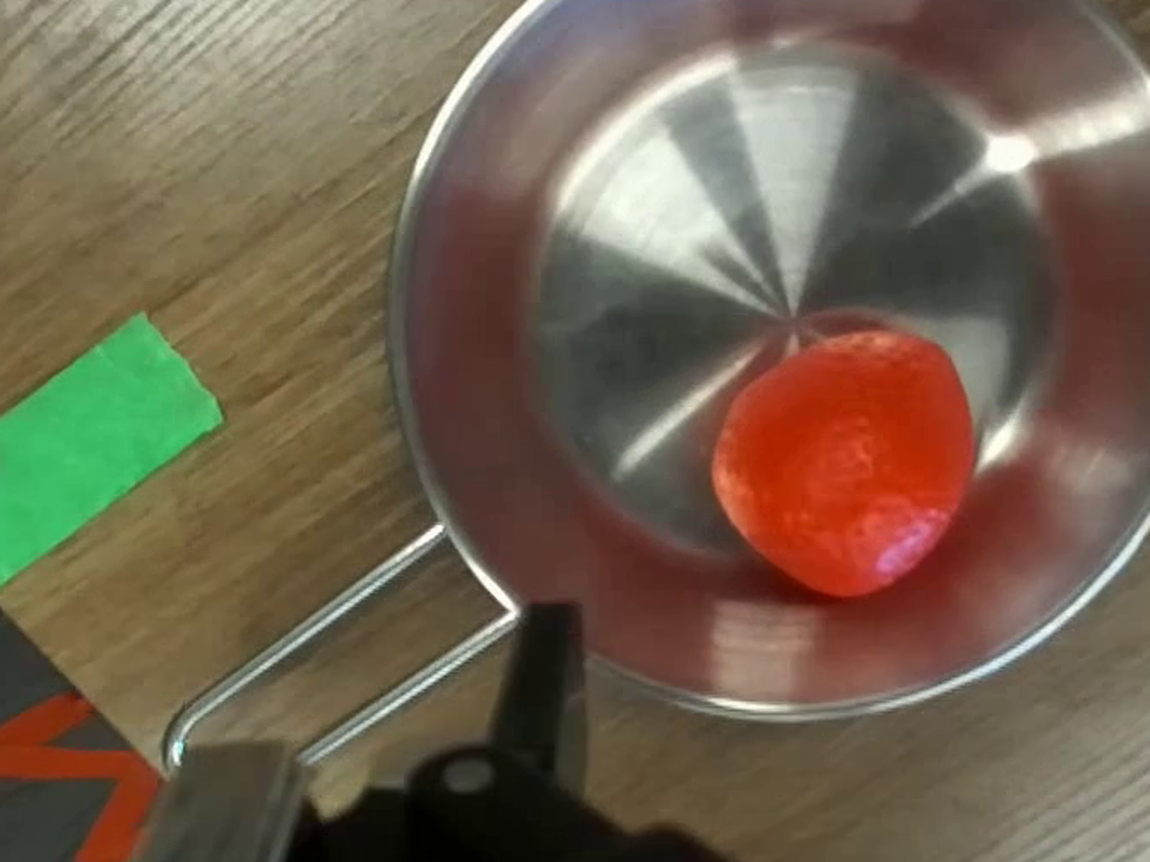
- width of the red ball at pixel (851, 466) in scene: 5.1 cm
- sensor-to-frying pan at pixel (791, 200) distance: 23.2 cm
